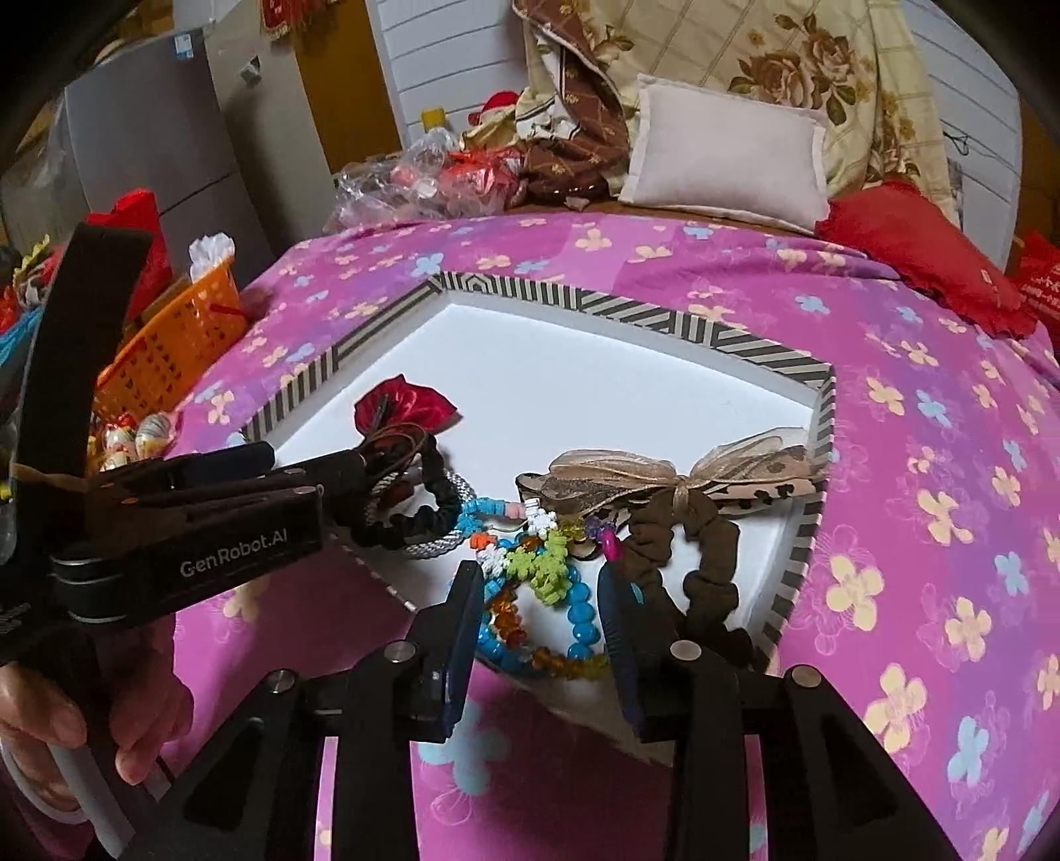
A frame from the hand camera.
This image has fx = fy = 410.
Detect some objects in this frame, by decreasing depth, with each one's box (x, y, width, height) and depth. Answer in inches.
clear plastic bag: [325, 127, 196, 106]; 28.1 in
white shallow box: [244, 274, 591, 476]; 10.7 in
red fabric flower: [353, 375, 104, 61]; 9.8 in
colorful beaded bracelet: [455, 497, 71, 43]; 7.5 in
colorful beaded bracelet: [464, 499, 144, 181]; 6.3 in
brown ribbon bow: [516, 428, 304, 87]; 6.0 in
brown scrunchie: [617, 489, 139, 179]; 5.6 in

